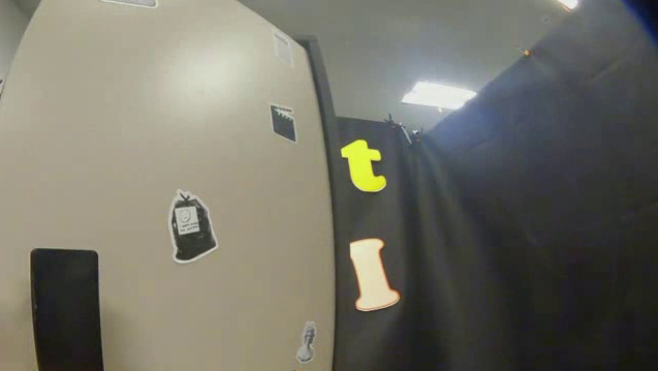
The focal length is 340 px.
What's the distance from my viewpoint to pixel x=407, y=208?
Approximately 135.4 cm
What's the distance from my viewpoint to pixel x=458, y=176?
Approximately 122.3 cm
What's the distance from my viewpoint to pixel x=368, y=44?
Approximately 239.0 cm
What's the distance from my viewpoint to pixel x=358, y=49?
Approximately 244.4 cm
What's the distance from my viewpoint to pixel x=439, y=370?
Approximately 92.9 cm
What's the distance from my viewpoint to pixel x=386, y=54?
Approximately 249.9 cm
